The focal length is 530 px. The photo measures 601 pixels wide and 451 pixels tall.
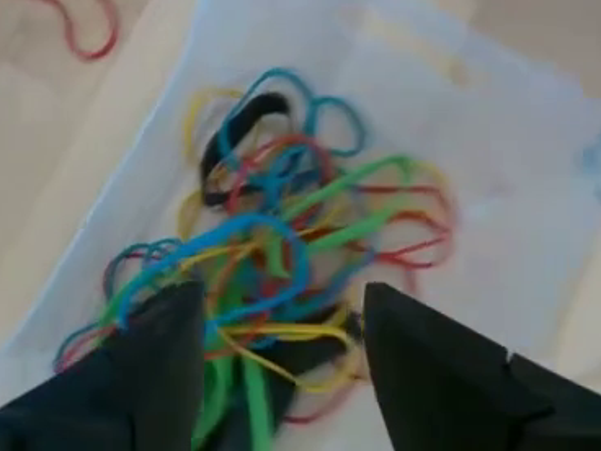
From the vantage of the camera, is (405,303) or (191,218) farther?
(191,218)

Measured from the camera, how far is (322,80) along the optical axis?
0.807 feet

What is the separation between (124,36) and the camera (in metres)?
0.232

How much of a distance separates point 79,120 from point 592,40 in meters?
0.244

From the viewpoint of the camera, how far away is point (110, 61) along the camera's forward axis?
230 mm

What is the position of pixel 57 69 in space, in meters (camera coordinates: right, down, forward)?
(-0.110, -0.071, 0.225)

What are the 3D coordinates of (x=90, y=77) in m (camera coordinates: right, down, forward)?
(-0.095, -0.067, 0.228)

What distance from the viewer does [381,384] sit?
0.099 m

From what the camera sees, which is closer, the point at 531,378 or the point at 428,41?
the point at 531,378

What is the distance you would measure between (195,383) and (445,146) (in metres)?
0.196

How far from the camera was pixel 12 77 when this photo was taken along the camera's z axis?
0.221m

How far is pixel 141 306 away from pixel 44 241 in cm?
6.2

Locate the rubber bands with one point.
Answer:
[276,268]

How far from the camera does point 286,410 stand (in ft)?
0.675

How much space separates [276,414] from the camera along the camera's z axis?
0.203m

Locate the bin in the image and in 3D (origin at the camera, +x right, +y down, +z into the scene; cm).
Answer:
(513,110), at (9.7, -5.4, 26.1)

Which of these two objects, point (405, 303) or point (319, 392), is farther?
point (319, 392)

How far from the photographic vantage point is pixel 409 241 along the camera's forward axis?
0.797 ft

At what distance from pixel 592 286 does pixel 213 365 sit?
176mm
